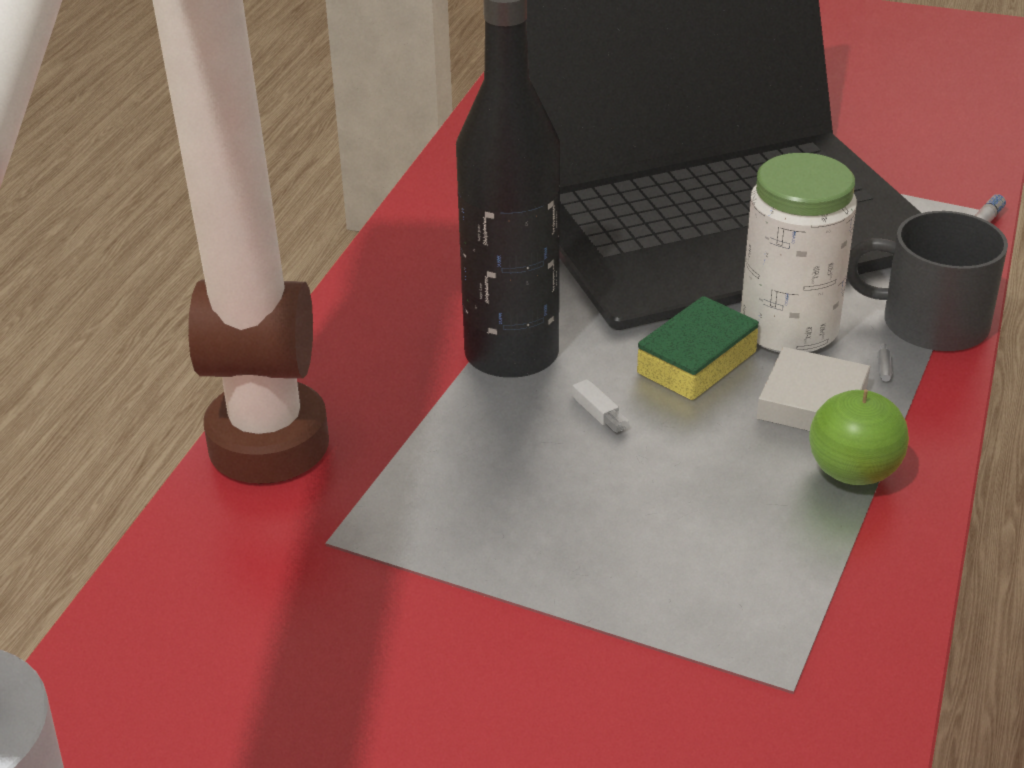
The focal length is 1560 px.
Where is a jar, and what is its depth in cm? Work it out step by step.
Pixel: (798, 250)
Opposite edges: (790, 347), (808, 153)
Size in the image = sqrt((808 - 790)^2 + (347 - 153)^2) = 195 px
Physical size ≈ 15.1 cm
Depth = focal length * physical size / size in the image = 1560 * 15.1 / 195 = 120.8 cm
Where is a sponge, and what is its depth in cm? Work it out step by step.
Pixel: (697, 347)
Opposite edges: (674, 317), (720, 377)
Size in the image = sqrt((720 - 674)^2 + (377 - 317)^2) = 76 px
Physical size ≈ 6.2 cm
Depth = focal length * physical size / size in the image = 1560 * 6.2 / 76 = 127.3 cm
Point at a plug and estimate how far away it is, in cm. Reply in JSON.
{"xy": [884, 363], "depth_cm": 121.4}
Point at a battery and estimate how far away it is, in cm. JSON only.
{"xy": [991, 208], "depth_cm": 138.7}
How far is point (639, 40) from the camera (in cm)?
142.7
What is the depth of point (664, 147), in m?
1.45
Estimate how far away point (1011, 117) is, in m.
1.55
